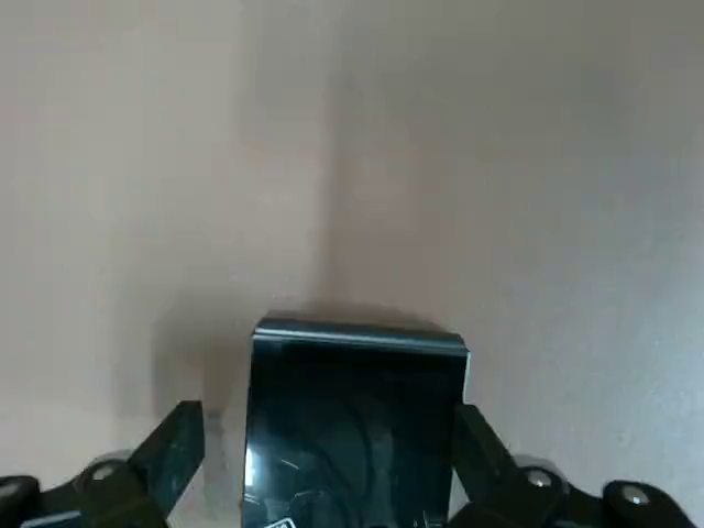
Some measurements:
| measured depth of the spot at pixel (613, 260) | 15.1 cm |
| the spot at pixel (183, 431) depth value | 12.4 cm |
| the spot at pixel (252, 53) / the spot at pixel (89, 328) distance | 11.3 cm |
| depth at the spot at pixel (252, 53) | 14.3 cm |
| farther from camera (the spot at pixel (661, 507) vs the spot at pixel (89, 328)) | the spot at pixel (89, 328) |
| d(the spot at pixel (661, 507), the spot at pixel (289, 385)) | 10.0 cm |
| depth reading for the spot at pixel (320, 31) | 14.3 cm |
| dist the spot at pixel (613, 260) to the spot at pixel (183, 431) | 15.3 cm |
